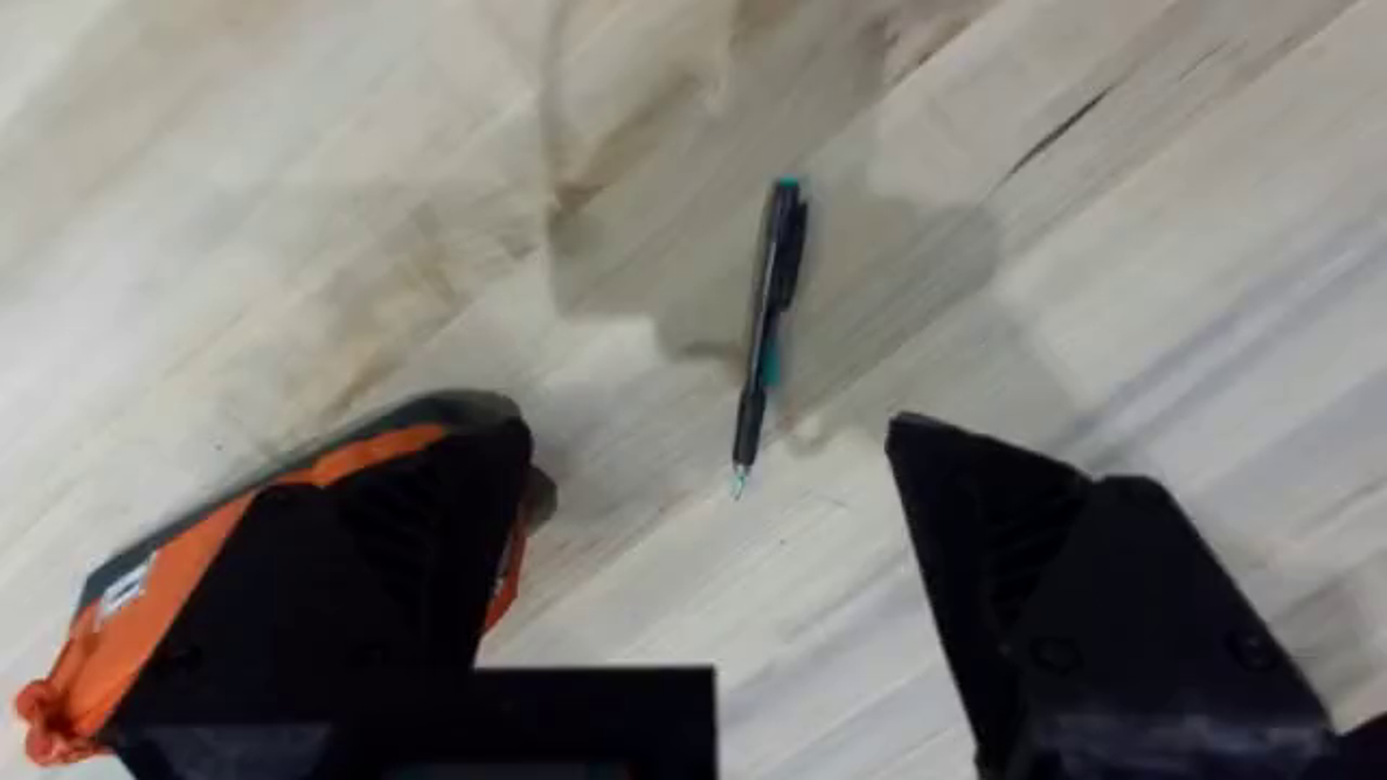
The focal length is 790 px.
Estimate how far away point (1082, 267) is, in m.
0.343
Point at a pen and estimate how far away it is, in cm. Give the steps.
Pixel: (787, 209)
Edges: (748, 472), (790, 179)
Apparent span = sqrt((790 - 748)**2 + (472 - 179)**2) = 296 px
Actual span ~ 13.0 cm
Depth = focal length * actual span / apparent span = 790 * 13.0 / 296 = 34.7 cm
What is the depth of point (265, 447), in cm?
37.1
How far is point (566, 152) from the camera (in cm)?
33.4
